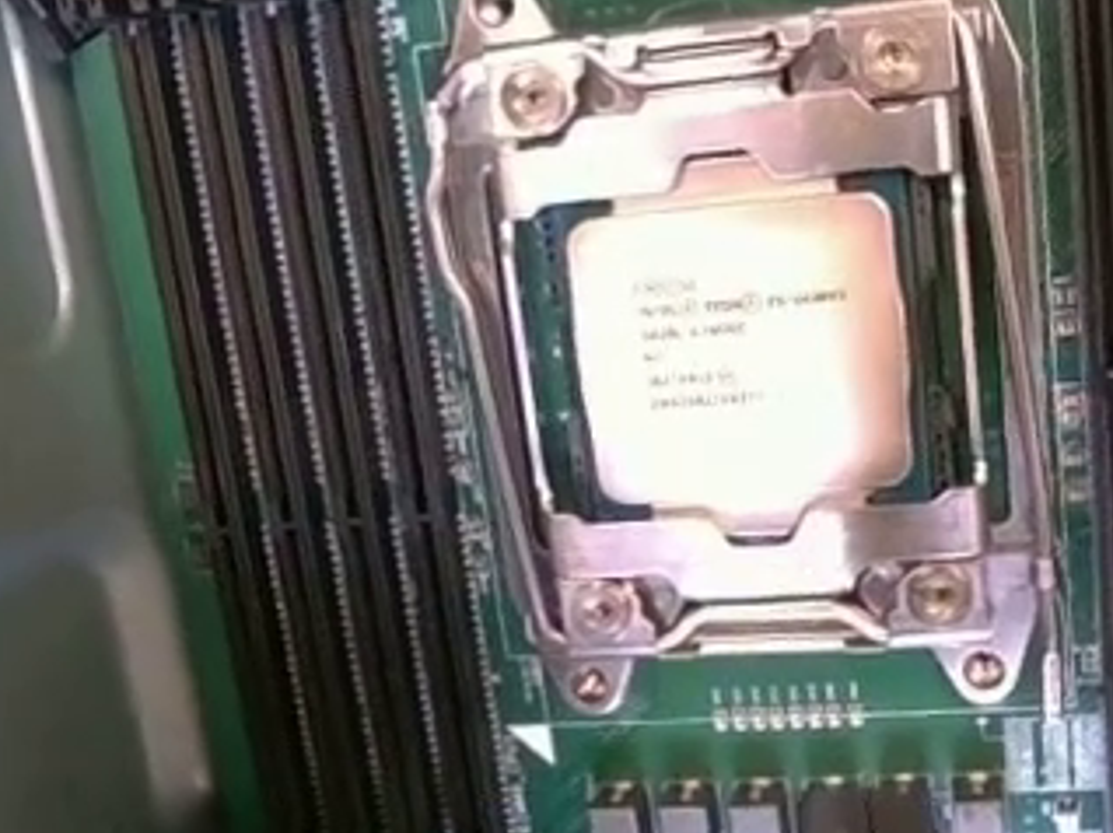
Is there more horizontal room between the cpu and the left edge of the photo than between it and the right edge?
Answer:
Yes.
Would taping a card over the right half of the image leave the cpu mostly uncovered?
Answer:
No.
